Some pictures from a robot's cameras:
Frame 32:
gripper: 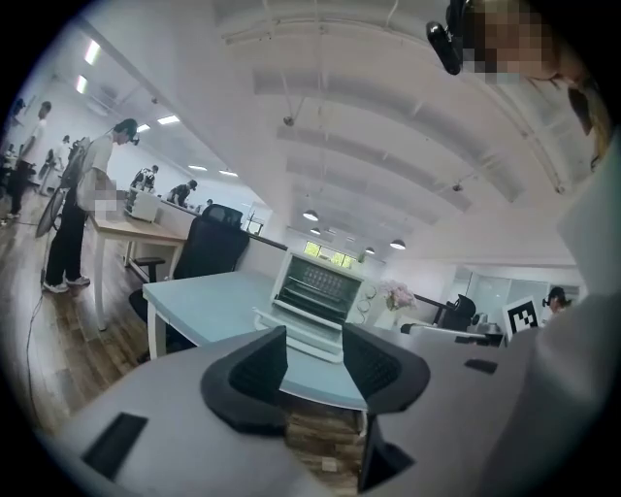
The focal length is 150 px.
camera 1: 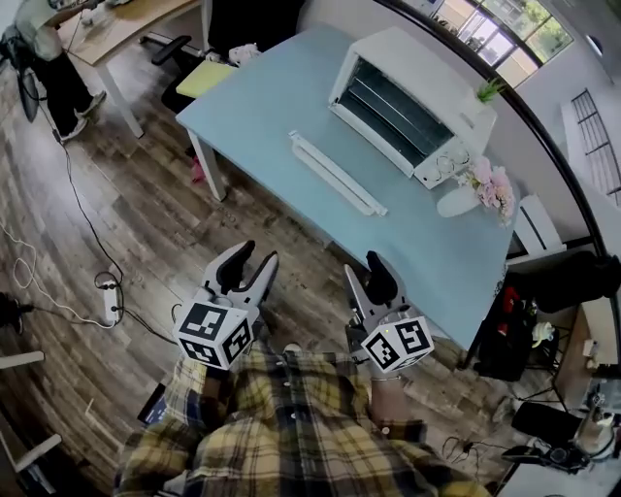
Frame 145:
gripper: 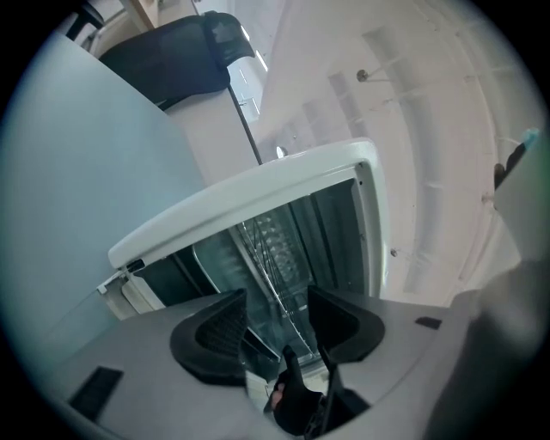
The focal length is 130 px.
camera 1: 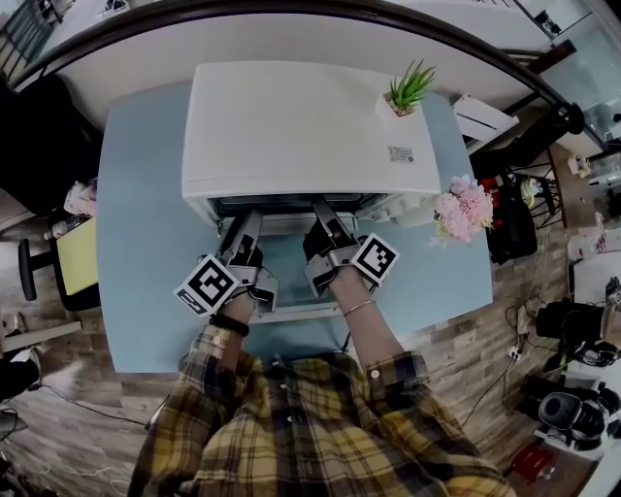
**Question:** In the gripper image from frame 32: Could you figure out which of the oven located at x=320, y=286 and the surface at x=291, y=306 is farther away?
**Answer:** The oven located at x=320, y=286.

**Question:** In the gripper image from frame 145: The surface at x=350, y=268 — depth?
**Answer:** 145 mm.

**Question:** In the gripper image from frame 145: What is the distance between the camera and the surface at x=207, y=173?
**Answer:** 466 mm.

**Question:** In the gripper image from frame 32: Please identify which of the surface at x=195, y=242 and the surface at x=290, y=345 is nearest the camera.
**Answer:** The surface at x=290, y=345.

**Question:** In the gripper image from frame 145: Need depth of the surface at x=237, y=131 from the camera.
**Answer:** 437 mm.

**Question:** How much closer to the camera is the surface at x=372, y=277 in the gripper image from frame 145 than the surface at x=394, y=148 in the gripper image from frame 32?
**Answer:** 2285 mm.

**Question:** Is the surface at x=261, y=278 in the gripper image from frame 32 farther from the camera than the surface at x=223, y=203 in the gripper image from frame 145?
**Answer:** Yes.

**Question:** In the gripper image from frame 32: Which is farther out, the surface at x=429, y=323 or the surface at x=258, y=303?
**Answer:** The surface at x=429, y=323.

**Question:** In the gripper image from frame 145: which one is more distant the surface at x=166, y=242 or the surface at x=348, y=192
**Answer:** The surface at x=348, y=192.

